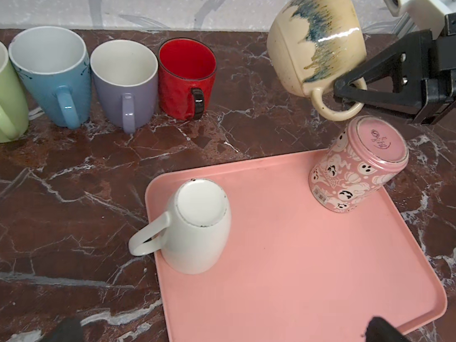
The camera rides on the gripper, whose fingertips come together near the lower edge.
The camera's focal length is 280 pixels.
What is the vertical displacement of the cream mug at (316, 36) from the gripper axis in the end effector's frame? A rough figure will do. 3 inches up relative to the gripper axis.
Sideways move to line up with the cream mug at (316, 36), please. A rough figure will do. Best guess: 3 inches to the right.
